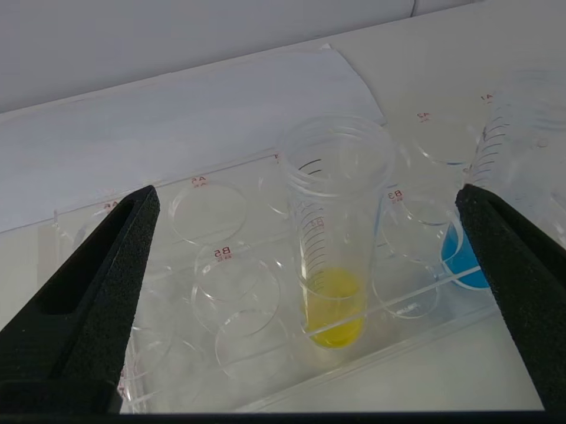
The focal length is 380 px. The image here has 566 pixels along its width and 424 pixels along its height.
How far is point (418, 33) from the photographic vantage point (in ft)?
1.10

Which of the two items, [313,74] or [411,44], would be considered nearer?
[313,74]

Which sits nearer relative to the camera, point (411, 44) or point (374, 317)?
point (374, 317)

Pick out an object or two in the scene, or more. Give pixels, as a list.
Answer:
- blue-liquid tube (503, 195)
- clear rectangular tube rack (378, 354)

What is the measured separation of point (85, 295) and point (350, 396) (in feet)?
0.47

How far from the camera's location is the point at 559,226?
23.0 cm

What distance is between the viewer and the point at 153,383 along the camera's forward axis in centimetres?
17.9

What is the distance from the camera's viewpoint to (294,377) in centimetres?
18.3

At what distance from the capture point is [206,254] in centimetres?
21.7

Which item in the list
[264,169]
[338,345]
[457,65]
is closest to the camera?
[338,345]

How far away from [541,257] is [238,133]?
0.692 ft

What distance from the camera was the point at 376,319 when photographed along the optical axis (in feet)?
0.65

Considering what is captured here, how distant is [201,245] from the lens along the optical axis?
0.22 meters

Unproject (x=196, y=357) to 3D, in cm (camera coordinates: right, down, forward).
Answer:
(-4.2, 7.1, 18.6)

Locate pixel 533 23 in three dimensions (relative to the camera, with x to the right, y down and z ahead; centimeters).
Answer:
(23.1, -17.4, 34.7)

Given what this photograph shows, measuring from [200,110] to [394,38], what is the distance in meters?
0.18

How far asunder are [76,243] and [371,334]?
0.575ft

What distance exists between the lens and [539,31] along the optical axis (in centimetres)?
34.0
